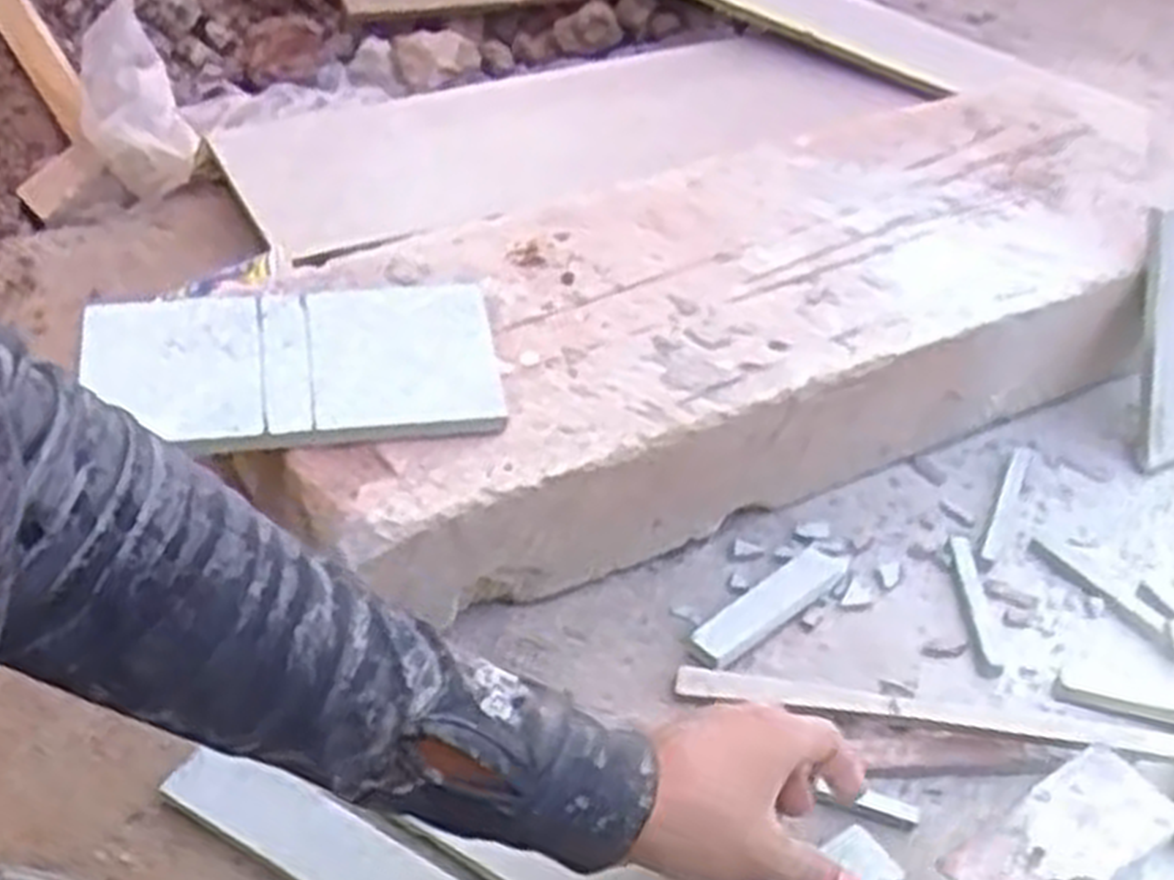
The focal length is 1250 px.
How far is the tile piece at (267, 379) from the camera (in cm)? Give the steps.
Endpoints: (83, 382), (498, 355)
True span ~ 20.4 cm
Span in the image = sqrt((498 - 83)**2 + (382 - 355)**2) = 416 px
Depth = focal length * true span / span in the image = 1250 * 20.4 / 416 = 61.3 cm
